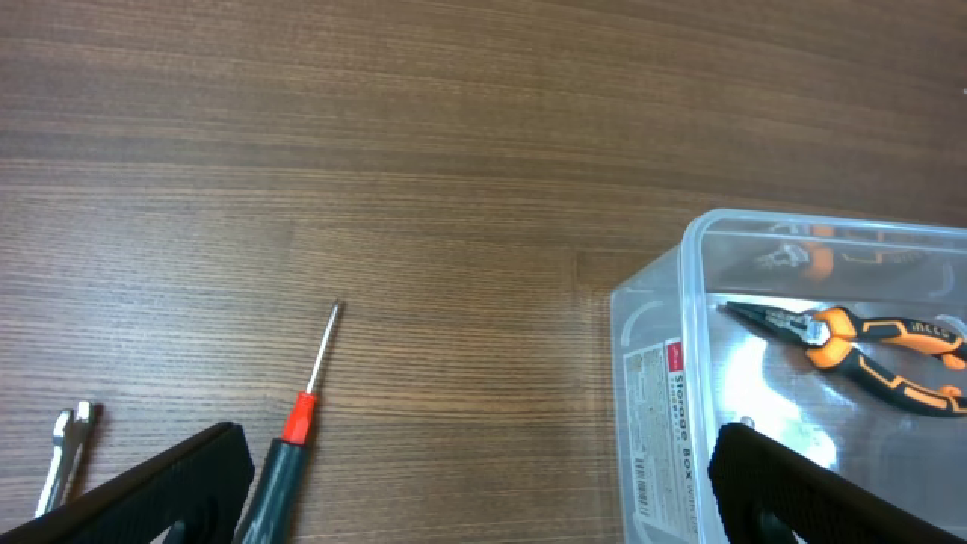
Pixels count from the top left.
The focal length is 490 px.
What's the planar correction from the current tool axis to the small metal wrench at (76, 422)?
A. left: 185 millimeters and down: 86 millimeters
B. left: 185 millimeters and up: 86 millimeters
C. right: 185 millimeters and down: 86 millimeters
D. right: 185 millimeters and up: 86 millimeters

A

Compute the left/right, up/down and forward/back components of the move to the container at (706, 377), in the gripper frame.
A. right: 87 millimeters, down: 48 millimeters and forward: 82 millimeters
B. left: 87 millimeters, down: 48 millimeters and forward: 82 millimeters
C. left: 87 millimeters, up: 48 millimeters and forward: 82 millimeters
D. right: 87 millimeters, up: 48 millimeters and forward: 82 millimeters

A

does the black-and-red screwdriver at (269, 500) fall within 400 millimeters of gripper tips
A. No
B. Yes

B

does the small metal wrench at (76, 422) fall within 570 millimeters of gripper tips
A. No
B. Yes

B

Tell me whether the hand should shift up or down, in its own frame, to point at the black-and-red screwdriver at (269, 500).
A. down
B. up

A

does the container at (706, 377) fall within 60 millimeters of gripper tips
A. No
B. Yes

A

